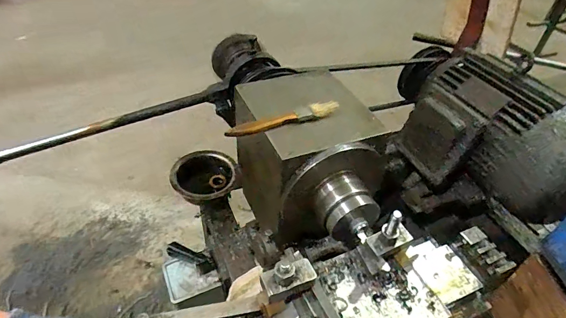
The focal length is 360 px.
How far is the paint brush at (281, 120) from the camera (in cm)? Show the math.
Opposite edges: (223, 134), (339, 105)
True size across the view ≈ 14.8 cm
Apparent size = √((339 - 223)² + (134 - 105)²) = 120 px
Distance = focal length × true size / apparent size = 360 × 14.8 / 120 = 44.4 cm
